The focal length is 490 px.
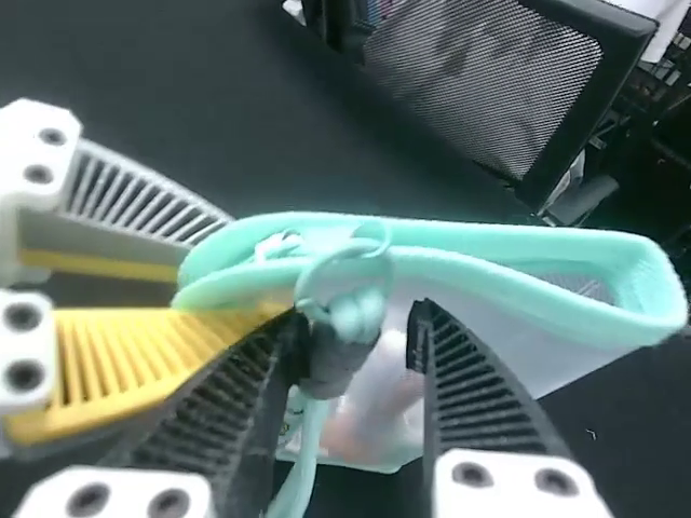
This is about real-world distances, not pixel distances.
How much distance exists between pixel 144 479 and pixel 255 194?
349mm

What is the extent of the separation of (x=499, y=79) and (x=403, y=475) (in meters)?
0.522

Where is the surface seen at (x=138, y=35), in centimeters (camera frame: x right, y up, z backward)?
(-21.6, 23.4, -53.2)

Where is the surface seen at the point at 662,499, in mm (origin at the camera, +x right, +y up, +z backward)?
(215, -165, -324)

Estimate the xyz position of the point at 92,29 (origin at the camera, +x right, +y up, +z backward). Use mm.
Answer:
(-258, 232, -514)

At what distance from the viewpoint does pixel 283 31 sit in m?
0.625

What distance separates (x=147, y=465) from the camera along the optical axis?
7.9cm

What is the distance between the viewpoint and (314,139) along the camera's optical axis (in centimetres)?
48.9

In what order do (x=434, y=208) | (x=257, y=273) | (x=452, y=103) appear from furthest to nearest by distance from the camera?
(x=452, y=103), (x=434, y=208), (x=257, y=273)

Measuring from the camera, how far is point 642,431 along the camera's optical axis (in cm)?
35.8

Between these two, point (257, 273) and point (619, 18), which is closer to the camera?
point (257, 273)

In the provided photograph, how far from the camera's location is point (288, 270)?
11.3 centimetres

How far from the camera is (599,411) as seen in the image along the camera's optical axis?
1.177 ft

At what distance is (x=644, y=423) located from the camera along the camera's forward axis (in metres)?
0.363

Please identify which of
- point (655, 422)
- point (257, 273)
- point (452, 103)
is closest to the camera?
point (257, 273)

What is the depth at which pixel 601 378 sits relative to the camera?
0.382 meters

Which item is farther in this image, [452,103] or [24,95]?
[452,103]

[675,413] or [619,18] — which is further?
[619,18]

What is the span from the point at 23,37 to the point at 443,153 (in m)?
0.438

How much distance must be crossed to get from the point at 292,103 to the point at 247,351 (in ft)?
1.491

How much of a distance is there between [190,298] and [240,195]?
295 mm

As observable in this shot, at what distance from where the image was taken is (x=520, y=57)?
1.970 ft

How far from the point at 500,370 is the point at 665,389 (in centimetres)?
38.3
